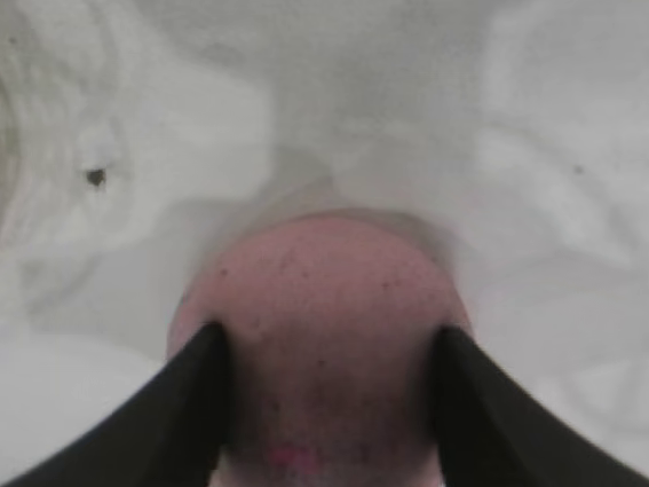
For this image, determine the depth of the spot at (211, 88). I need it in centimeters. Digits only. 12.3
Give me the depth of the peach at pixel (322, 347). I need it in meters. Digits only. 0.112
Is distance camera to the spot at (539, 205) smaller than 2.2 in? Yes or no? no
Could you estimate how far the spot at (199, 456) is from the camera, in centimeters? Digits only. 10.1
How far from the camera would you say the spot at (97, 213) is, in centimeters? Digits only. 13.5
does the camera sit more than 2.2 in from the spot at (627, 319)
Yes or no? yes
